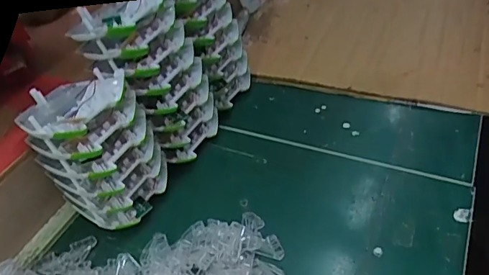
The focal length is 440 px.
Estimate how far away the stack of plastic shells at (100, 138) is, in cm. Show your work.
Edge pixels: (61, 85), (138, 223)
True span: about 17.0 cm
Span in the image = sqrt((138 - 61)^2 + (223 - 85)^2) = 158 px
Depth = focal length * true span / span in the image = 440 * 17.0 / 158 = 47.3 cm
